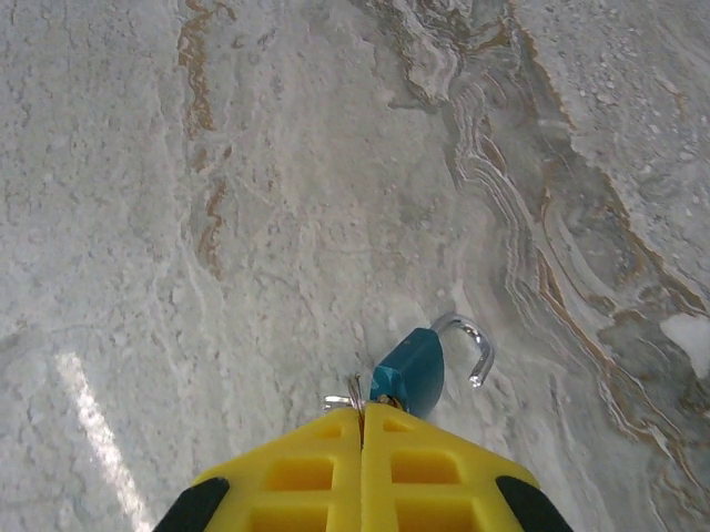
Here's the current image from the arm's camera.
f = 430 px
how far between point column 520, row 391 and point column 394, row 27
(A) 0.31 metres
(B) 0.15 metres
(B) 0.15 metres

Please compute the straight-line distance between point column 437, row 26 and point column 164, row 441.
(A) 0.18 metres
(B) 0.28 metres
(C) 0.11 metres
(A) 0.18 metres

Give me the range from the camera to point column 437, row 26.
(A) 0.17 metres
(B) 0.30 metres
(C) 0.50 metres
(A) 0.17 metres

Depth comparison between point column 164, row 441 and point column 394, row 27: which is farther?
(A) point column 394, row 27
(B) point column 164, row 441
(A) point column 394, row 27

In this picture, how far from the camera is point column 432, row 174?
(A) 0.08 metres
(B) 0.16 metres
(B) 0.16 metres

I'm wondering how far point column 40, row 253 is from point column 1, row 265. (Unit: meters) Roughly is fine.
0.01 metres

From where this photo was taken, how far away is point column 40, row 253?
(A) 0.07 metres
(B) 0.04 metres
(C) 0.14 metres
(C) 0.14 metres

